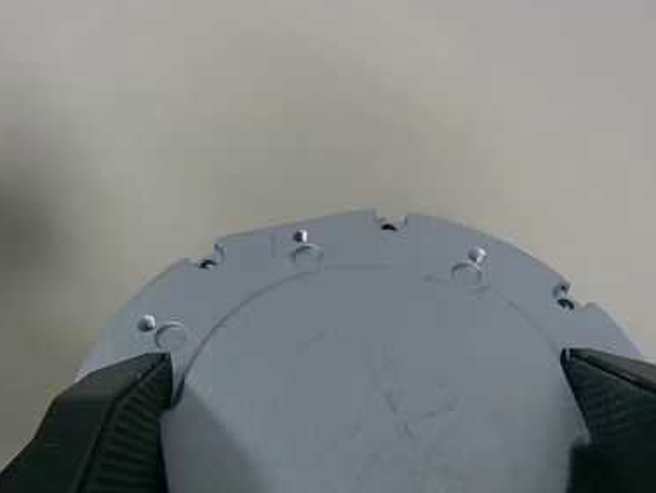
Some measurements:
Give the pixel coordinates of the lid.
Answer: x=366, y=455
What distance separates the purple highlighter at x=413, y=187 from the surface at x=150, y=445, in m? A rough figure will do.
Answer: Purple highlighter not visible.
